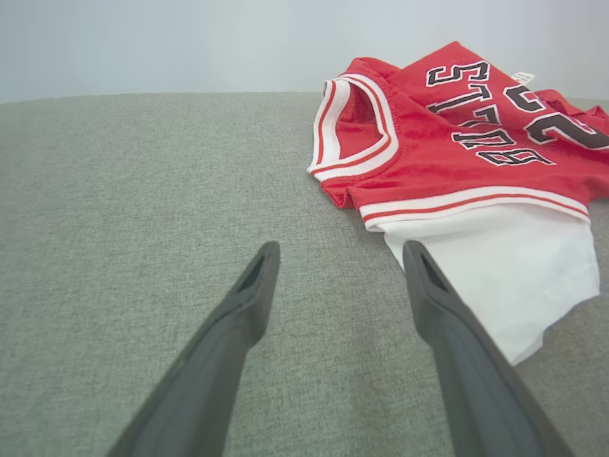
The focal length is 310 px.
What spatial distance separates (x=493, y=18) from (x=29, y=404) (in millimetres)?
756

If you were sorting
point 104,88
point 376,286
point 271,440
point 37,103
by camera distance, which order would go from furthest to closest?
point 104,88 → point 37,103 → point 376,286 → point 271,440

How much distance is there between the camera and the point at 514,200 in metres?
0.184

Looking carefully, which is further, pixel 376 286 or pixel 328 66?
pixel 328 66

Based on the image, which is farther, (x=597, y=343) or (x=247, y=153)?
(x=247, y=153)

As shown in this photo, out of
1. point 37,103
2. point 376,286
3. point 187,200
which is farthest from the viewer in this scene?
point 37,103

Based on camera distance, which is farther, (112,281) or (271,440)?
(112,281)

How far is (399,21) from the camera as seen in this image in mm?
515

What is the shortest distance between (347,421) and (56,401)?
119mm

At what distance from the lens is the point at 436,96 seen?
0.278m

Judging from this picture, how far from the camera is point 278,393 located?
0.440ft

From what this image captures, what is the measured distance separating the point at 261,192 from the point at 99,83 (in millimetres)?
475

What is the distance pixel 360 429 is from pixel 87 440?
4.13 inches

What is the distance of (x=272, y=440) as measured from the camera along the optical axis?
0.124m

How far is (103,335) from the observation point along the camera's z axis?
152 millimetres

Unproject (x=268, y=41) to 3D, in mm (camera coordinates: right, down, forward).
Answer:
(-59, -309, 514)

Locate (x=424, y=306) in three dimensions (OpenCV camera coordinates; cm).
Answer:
(3.2, 2.1, 8.2)

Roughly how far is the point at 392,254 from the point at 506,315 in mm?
67

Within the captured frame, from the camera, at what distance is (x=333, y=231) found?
0.633 ft

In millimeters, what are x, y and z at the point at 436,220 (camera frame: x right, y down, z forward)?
(79, -5, 181)

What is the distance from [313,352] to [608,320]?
0.168 metres

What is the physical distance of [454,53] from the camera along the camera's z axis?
291mm

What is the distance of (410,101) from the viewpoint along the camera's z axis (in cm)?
26.9
